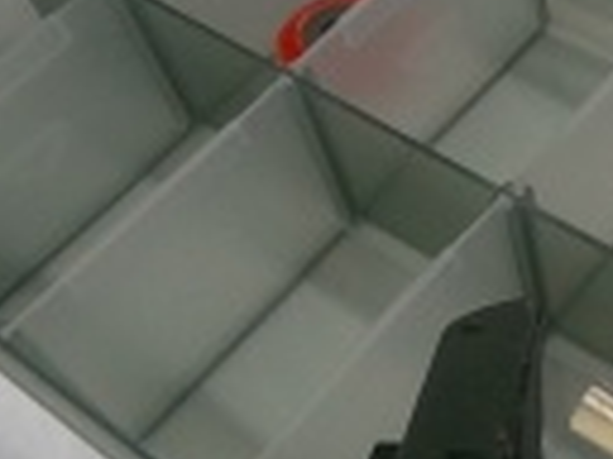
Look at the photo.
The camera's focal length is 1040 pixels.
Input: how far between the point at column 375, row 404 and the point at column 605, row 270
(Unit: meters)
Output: 0.039 meters
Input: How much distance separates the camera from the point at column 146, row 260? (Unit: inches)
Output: 7.2 inches
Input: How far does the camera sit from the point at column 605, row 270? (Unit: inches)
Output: 6.0 inches
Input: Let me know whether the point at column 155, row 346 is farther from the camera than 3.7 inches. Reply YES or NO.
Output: YES
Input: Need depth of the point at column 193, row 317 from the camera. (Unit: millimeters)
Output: 196 millimeters
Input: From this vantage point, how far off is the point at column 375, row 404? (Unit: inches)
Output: 6.0 inches
